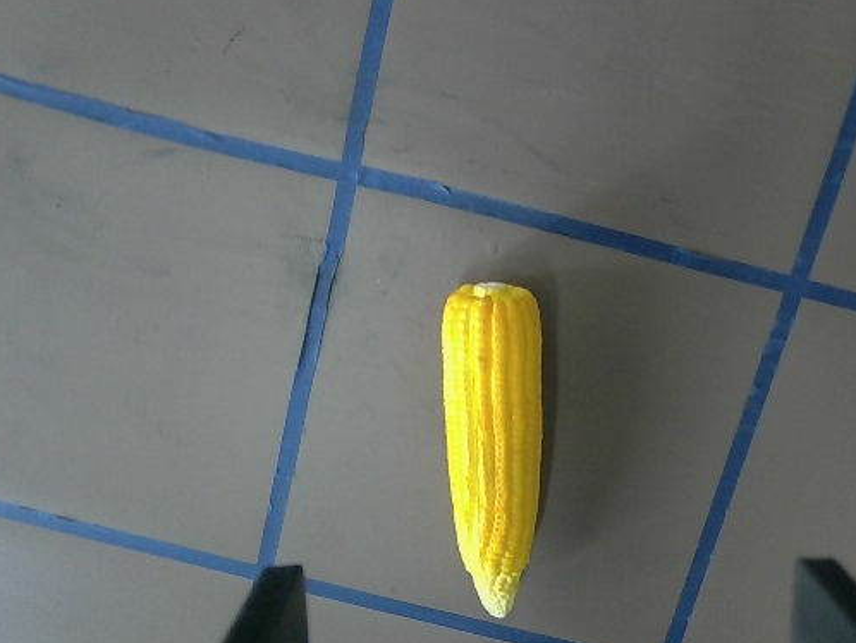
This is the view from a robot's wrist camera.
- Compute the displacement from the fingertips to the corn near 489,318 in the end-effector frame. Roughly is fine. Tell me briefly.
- Approximately 1 cm left, 2 cm up and 22 cm forward.
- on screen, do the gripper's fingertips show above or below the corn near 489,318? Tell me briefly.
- The gripper's fingertips appear below the corn near 489,318 in the shot.
